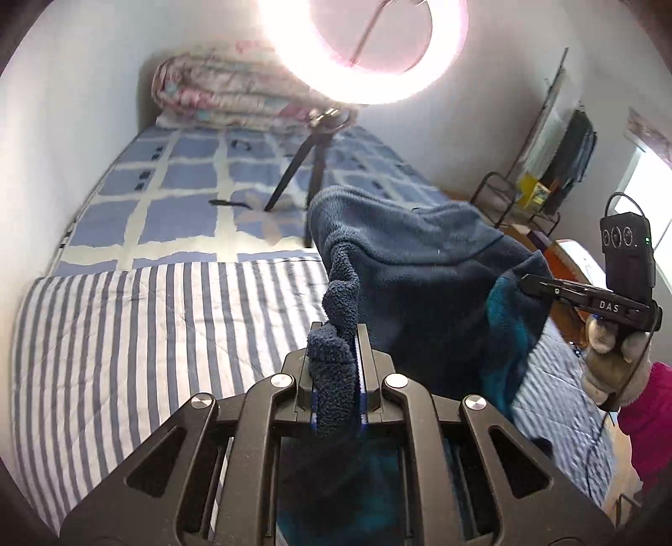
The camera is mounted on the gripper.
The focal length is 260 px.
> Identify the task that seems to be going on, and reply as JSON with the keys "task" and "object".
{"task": "lifting and handling fabric over a bed, possibly to fold or arrange it", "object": "dark blue cloth or garment"}
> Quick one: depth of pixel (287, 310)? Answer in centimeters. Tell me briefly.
The camera is 29.6 centimetres from pixel (287, 310).
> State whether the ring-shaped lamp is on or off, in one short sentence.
The ring-shaped lamp is on.
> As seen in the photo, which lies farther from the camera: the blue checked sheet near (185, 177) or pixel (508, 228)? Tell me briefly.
Pixel (508, 228), it's more distant.
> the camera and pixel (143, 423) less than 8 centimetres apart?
no
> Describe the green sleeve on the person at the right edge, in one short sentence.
The sleeve at the right edge is bright pink, not green.
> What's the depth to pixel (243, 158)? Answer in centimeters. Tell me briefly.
The depth is 57.2 centimetres.
